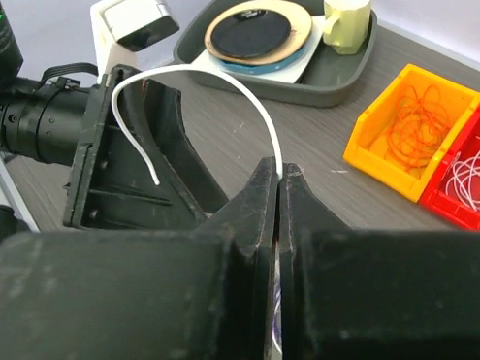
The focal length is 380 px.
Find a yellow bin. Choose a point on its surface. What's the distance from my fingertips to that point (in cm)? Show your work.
Where the fingertips would meet: pixel (278, 172), depth ≈ 14.9 cm
Yellow bin: pixel (451, 103), depth ≈ 56.6 cm
Ahead = object depth - fingertip depth = 56.6 - 14.9 = 41.7 cm
Right of the fingertips ≈ 25.1 cm
Down from the fingertips ≈ -5.3 cm
Distance = √(ahead² + right² + down²) = √(41.7² + 25.1² + (-5.3)²) = 49.0 cm
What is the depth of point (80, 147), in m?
0.224
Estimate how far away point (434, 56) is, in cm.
71.0
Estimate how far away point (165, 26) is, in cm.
27.8
